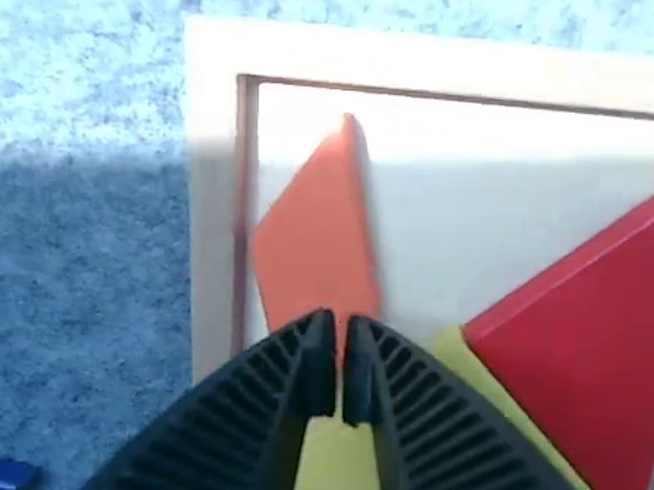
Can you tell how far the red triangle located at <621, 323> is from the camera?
The red triangle located at <621, 323> appears at a camera distance of 14.0 centimeters.

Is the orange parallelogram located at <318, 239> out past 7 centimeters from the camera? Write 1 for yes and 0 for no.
1

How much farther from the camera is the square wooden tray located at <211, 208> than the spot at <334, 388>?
The range offset of the square wooden tray located at <211, 208> beyond the spot at <334, 388> is 2.6 centimeters.

